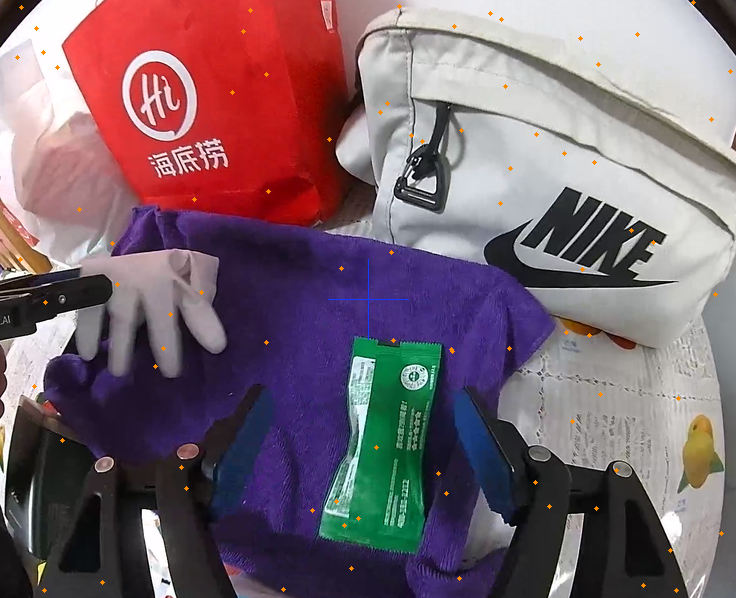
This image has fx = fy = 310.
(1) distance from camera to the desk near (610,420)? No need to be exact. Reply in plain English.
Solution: The desk near (610,420) sits 6 inches from the camera.
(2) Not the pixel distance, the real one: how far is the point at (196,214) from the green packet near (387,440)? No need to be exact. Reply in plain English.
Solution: Between the point at (196,214) and the green packet near (387,440), the distance is 10 inches.
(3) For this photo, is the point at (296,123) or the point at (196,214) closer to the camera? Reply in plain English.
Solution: Of the point at (296,123) and the point at (196,214), the one in front from the camera's view is the point at (296,123).
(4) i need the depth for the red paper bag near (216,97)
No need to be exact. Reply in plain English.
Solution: The depth of the red paper bag near (216,97) is 7 inches.
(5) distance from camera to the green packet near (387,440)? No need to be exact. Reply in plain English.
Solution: The range from the camera to the green packet near (387,440) is 6 inches.
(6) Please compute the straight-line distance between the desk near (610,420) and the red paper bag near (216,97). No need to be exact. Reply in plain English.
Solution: The distance separating the desk near (610,420) and the red paper bag near (216,97) is roughly 14 inches.
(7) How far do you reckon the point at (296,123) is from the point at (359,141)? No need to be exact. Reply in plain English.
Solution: Measured in 3D, the distance from the point at (296,123) to the point at (359,141) is 2 inches.
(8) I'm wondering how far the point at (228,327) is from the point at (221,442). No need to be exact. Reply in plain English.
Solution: The point at (221,442) and the point at (228,327) are 6 inches apart.
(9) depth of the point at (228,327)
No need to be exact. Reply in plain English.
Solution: The camera is separated from the point at (228,327) by 8 inches.
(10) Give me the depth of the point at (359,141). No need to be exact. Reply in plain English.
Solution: The scene depth at the point at (359,141) is 8 inches.
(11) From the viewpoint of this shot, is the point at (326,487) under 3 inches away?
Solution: No
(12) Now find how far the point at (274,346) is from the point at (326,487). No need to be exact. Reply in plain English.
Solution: From the point at (326,487) to the point at (274,346) it is 4 inches.
